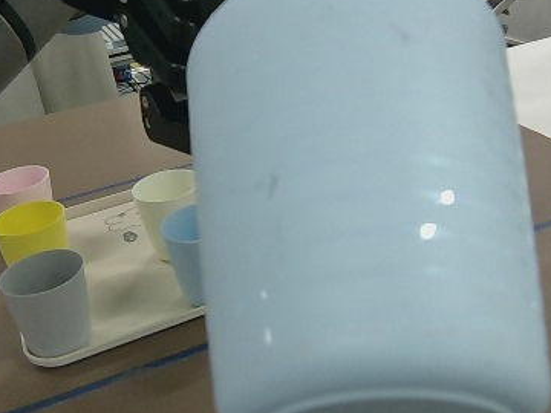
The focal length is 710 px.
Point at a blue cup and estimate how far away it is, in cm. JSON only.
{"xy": [181, 233], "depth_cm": 71.4}
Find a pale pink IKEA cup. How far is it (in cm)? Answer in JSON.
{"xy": [17, 185], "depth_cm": 87.6}
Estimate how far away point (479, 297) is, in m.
0.13
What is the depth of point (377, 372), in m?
0.12
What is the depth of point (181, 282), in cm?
70.0
